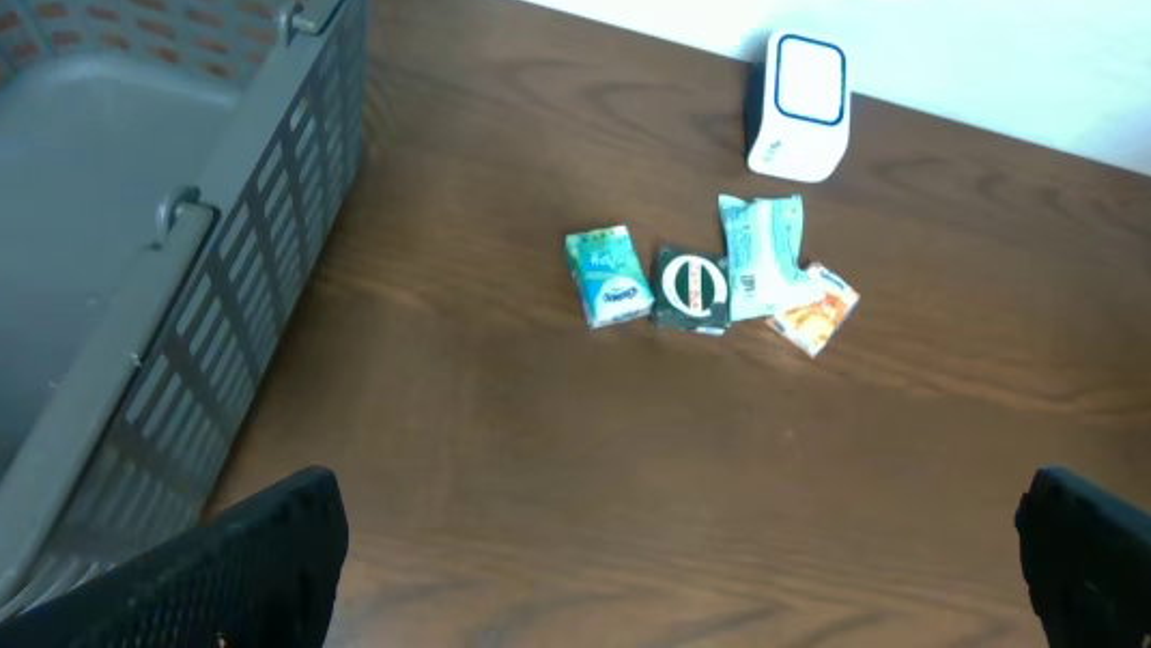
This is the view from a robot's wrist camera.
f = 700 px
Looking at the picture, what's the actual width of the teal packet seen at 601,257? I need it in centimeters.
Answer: 5.2 centimeters wide.
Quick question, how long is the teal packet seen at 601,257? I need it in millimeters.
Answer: 76 millimeters or so.
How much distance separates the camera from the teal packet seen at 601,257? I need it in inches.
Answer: It's roughly 21.9 inches from the lens.
